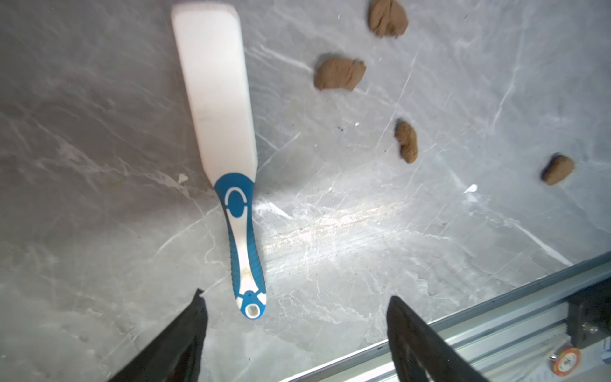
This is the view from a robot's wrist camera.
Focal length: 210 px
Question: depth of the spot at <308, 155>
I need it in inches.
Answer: Its depth is about 6.6 in.

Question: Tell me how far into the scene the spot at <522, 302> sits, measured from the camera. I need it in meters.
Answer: Somewhere near 0.240 m.

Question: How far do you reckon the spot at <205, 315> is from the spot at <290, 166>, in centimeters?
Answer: Roughly 10.4 cm.

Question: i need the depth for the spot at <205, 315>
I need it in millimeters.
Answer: 95 mm.

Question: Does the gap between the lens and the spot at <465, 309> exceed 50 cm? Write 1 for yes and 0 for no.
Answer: 0

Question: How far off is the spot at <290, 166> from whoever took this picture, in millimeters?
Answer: The depth is 165 mm.

